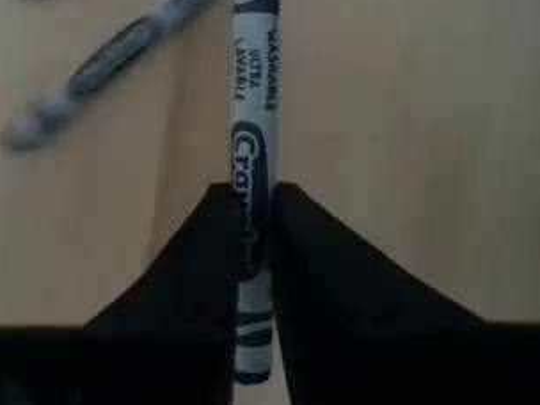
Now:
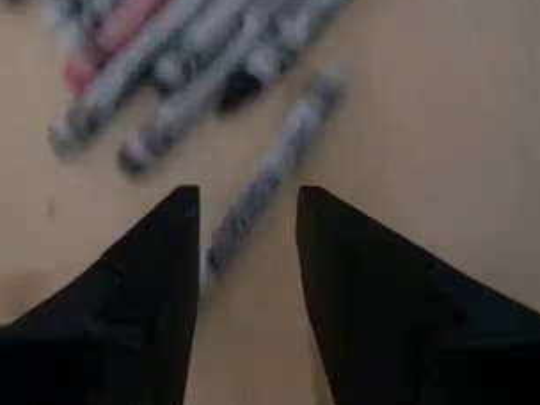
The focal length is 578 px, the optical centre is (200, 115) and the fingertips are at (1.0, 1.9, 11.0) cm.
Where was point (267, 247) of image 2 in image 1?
[142, 91]
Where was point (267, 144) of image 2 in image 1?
out of view
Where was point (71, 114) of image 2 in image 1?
out of view
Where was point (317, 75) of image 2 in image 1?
out of view
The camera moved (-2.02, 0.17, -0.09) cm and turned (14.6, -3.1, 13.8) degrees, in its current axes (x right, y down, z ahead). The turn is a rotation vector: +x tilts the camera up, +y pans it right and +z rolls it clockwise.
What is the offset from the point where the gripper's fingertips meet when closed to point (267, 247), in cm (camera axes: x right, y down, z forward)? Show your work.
Match in image 1: (142, 91)
Lens distortion: small
Corrected for the turn = (142, 91) rotated by (-14.6, 3.1, -13.8) degrees = (186, 250)
Parallax in x = 186 - 267 = -81 px
Pixels from centre = 186 - 200 = -14 px
Depth = (focal length * move right - pixels from centre * move ahead) / parallax = (578 * (-2.02) - (-14) * (-0.09)) / (-81) = (-1167.56 - 1.26) / (-81) = -1168.82 / (-81) = 14.4 cm
Right of the camera = (x - centre x) * depth / focal length = (267 - 200) * 14.4 / 578 = 1.7 cm
Down from the camera = (y - centre y) * depth / focal length = (247 - 115) * 14.4 / 578 = 3.3 cm
Offset = (right, down, depth) - fingertips = (1.7, 3.3, 14.4) - (1.0, 1.9, 11.0) = (0.7, 1.4, 3.4) cm
Between the fingers? no
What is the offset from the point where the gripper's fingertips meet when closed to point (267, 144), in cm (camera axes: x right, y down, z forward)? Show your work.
Match in image 1: out of view, so can't triangulate
Estimated depth ~ 14.9 cm
Right of the camera = (x - centre x) * depth / focal length = (267 - 200) * 14.9 / 578 = 1.7 cm
Down from the camera = (y - centre y) * depth / focal length = (144 - 115) * 14.9 / 578 = 0.7 cm
Offset = (right, down, depth) - fingertips = (1.7, 0.7, 14.9) - (1.0, 1.9, 11.0) = (0.7, -1.2, 3.9) cm
Between the fingers? no
